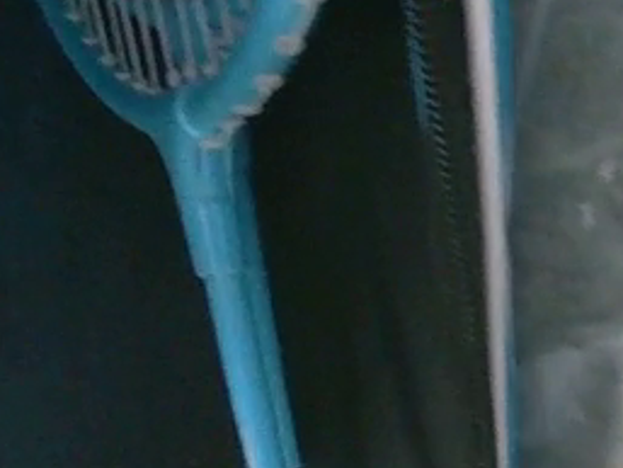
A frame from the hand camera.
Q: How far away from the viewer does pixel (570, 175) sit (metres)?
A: 0.162 metres.
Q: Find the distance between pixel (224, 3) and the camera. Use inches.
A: 6.5 inches.
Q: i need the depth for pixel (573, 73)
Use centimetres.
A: 15.8 centimetres.
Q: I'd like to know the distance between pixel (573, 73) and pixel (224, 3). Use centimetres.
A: 5.2 centimetres.
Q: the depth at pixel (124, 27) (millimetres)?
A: 196 millimetres.
